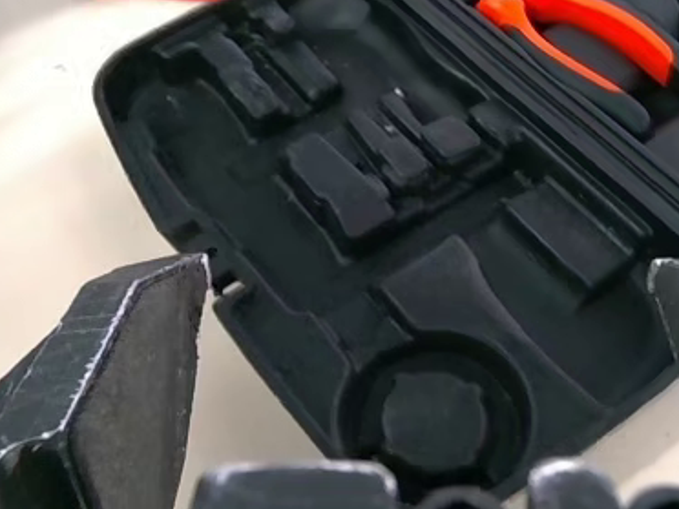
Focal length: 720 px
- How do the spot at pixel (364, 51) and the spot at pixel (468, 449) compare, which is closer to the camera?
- the spot at pixel (468, 449)
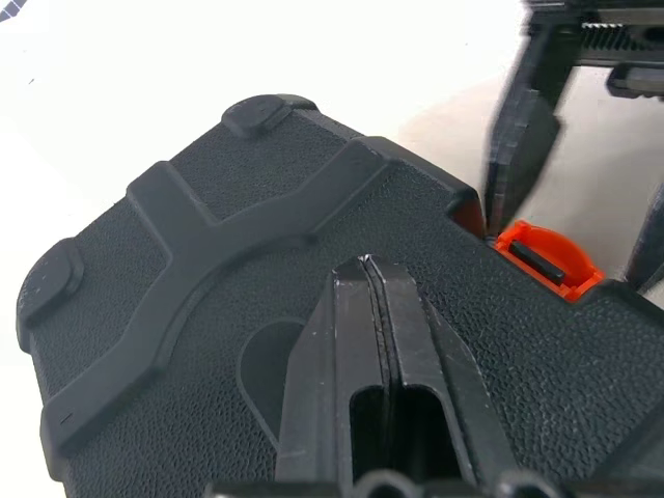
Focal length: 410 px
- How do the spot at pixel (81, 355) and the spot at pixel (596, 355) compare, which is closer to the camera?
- the spot at pixel (596, 355)
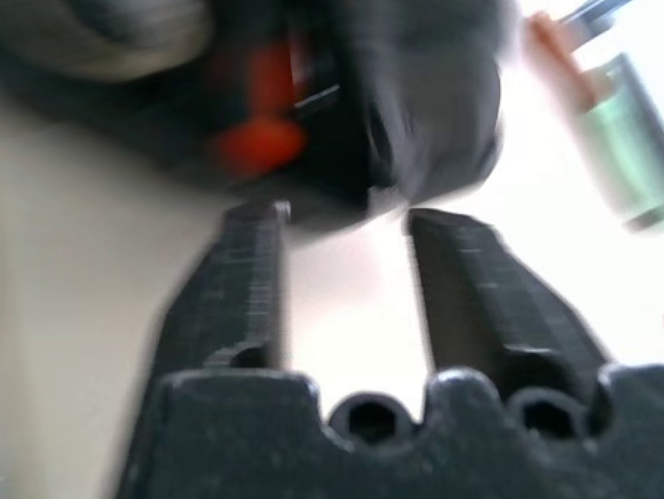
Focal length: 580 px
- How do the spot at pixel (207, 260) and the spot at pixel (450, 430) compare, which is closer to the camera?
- the spot at pixel (450, 430)
